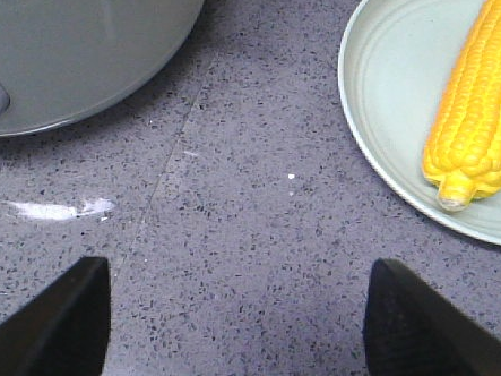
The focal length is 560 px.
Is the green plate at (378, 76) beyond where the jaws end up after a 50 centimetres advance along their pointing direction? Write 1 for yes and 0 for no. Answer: 0
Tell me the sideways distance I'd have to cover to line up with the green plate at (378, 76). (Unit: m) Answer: Right: 0.088 metres
